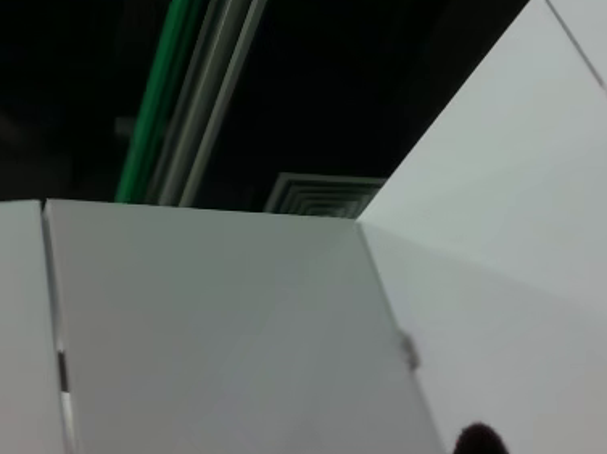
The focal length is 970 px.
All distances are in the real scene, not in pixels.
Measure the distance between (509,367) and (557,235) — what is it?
0.480ft

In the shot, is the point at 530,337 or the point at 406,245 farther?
the point at 406,245

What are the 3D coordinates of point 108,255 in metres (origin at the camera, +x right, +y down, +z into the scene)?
(-0.213, 0.031, 1.064)

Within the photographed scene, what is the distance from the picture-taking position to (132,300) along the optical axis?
104.1 cm

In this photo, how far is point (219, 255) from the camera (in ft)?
3.697

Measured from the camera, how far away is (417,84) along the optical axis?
2945 mm

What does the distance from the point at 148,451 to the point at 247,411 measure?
11.7 centimetres

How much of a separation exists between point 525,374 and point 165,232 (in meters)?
0.424

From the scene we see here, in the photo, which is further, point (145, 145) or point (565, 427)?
point (145, 145)

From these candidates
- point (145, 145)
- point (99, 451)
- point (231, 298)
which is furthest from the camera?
point (145, 145)

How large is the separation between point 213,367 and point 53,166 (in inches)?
96.70

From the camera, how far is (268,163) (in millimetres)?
3073

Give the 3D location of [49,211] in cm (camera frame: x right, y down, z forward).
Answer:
(-28.0, -1.7, 106.9)

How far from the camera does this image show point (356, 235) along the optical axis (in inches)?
48.76

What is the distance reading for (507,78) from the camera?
1.052m

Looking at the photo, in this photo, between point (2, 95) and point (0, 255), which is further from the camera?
point (2, 95)

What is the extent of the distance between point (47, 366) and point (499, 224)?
1.589ft

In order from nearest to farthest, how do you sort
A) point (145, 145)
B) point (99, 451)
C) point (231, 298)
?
point (99, 451) → point (231, 298) → point (145, 145)

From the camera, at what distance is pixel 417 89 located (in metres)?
2.956

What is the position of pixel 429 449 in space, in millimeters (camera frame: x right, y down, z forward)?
(136, 241, 1074)

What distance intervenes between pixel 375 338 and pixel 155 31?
2050mm

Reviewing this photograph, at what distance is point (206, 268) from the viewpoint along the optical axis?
1108 millimetres

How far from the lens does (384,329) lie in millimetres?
1159
